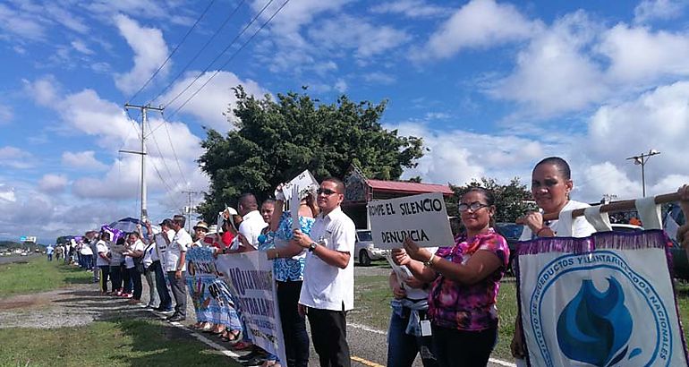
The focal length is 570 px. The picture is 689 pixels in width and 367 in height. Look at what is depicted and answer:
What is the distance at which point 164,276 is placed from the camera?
10.9m

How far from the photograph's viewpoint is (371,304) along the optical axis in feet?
36.1

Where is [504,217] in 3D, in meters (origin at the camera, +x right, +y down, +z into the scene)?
(8.95, 1.88, 31.77)

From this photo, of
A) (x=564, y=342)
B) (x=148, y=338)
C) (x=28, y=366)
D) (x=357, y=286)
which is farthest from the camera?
(x=357, y=286)

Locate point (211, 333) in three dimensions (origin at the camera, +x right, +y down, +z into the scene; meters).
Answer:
(-2.00, 2.26, 8.53)

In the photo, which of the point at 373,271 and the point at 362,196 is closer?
the point at 373,271

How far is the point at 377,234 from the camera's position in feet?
12.3

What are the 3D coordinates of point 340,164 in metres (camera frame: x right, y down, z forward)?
(-0.25, -1.20, 35.22)

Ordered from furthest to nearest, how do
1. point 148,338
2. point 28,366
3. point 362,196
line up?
1. point 362,196
2. point 148,338
3. point 28,366

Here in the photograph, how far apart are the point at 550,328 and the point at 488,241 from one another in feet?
2.20

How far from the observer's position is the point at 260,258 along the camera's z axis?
5723 millimetres

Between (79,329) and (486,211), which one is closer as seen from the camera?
(486,211)

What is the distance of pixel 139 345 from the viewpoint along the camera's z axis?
26.0 ft

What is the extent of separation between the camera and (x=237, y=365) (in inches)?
256

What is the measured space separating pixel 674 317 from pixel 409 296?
6.32ft

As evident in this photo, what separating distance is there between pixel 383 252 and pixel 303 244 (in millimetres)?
676

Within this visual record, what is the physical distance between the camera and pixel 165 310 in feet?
37.0

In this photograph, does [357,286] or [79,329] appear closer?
[79,329]

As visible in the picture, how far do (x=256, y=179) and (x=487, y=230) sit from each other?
29.4 metres

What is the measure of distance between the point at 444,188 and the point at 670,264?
36.0m

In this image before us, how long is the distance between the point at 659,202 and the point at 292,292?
3.46 metres

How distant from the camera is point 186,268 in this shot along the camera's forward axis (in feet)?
30.7

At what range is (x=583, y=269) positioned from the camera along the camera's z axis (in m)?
2.65
